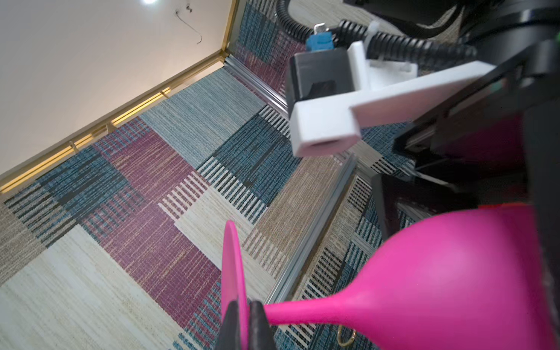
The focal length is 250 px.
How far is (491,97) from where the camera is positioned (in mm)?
114

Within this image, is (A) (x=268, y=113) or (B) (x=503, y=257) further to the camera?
(A) (x=268, y=113)

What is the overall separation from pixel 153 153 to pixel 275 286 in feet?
1.433

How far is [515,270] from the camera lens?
0.107 metres

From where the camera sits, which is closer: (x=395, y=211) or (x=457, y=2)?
(x=457, y=2)

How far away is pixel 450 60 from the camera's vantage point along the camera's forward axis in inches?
5.49

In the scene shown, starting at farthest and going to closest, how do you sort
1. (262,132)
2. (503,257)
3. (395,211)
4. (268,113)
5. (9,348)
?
(268,113) → (262,132) → (9,348) → (395,211) → (503,257)

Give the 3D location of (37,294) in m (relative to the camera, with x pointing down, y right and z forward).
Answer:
(0.204, -0.441, 0.410)

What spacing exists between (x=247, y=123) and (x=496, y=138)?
757mm

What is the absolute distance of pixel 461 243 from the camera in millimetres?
115

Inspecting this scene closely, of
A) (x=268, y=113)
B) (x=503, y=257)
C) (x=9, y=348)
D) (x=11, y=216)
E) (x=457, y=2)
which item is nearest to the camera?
(x=503, y=257)

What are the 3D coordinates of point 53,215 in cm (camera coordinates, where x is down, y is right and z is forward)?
(7.9, -47.1, 46.9)

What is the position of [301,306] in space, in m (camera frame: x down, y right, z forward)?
(0.053, 0.008, 0.113)

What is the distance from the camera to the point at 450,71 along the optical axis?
12.9 cm

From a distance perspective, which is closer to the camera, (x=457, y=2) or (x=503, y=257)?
(x=503, y=257)

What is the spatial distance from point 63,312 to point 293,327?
1.552 feet

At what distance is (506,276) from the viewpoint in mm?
106

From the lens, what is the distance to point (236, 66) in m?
0.923

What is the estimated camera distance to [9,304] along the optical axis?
0.388 m

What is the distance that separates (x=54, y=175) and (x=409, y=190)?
2.183ft

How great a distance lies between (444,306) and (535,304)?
1.07 inches

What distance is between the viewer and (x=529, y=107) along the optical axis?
96mm

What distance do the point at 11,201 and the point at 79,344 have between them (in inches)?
11.87
